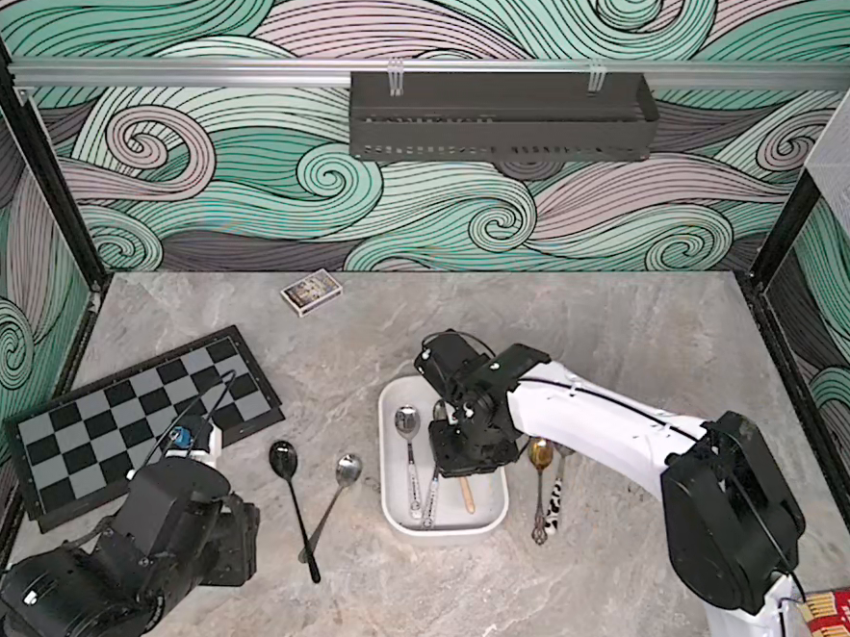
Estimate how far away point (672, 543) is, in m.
0.543
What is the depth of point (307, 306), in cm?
117.4
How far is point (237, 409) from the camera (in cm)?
101.5
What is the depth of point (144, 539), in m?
0.486
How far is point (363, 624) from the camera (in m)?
0.857
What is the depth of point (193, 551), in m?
0.519
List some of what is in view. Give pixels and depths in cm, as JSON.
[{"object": "small card box", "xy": [308, 293], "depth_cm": 119.1}]
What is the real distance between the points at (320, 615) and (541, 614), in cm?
27.3
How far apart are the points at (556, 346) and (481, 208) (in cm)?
26.6
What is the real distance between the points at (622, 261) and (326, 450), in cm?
63.8
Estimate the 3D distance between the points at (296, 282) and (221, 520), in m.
0.652
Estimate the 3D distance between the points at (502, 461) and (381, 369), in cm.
32.5
